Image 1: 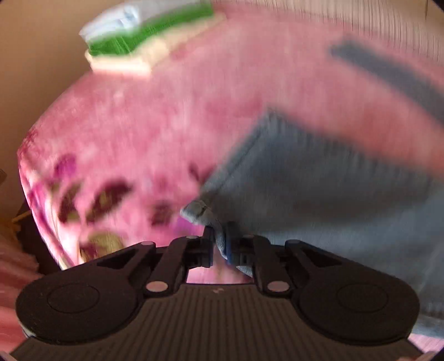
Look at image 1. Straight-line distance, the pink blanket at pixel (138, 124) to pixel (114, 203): 12.3 cm.
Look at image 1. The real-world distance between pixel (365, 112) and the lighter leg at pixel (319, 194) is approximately 17.3 cm.
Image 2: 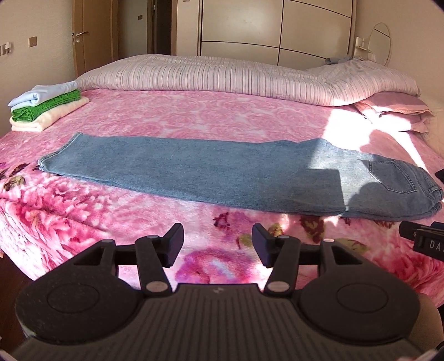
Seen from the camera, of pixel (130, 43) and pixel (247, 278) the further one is pixel (130, 43).
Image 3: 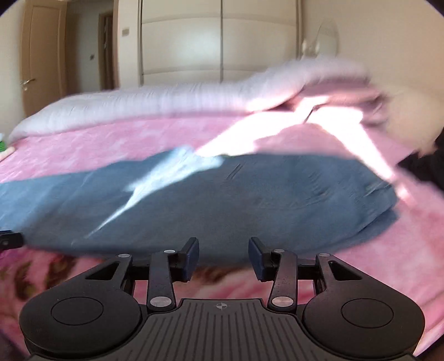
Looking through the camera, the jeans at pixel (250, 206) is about 23.8 cm away.
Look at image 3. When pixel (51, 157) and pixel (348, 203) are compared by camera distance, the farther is pixel (51, 157).
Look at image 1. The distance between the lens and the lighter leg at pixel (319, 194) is 18.6 cm.
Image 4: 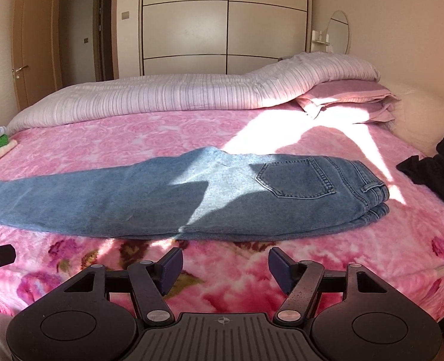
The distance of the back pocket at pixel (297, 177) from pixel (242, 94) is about 57.1 cm.
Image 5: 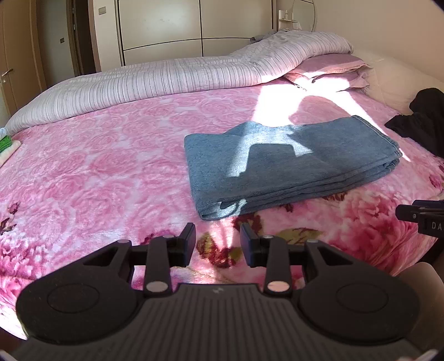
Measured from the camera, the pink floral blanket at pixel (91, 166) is 40.3 cm away.
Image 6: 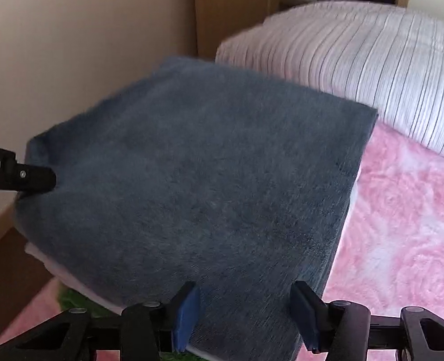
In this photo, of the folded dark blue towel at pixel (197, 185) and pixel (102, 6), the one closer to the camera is the folded dark blue towel at pixel (197, 185).
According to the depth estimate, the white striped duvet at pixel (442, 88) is 46.1 cm from the camera.
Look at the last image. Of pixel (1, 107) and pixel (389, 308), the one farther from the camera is pixel (1, 107).
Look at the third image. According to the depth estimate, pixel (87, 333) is 3.7 cm from the camera.
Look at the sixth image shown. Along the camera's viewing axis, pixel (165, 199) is 20.7 cm out.
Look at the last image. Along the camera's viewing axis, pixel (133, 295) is 17.0 cm out.
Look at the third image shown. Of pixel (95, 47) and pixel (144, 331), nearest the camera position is pixel (144, 331).
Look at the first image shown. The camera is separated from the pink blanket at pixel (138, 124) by 27.3 cm.
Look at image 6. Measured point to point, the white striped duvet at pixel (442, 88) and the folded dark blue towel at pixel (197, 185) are 48.9 cm apart.
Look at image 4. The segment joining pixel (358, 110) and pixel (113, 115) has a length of 103.0 cm.
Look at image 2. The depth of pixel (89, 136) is 42.8 cm.
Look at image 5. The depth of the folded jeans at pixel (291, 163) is 35.1 cm.
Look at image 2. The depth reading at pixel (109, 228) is 25.0 cm.
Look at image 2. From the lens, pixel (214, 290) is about 6.1 cm away.
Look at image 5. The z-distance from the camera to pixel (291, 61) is 80.6 cm.
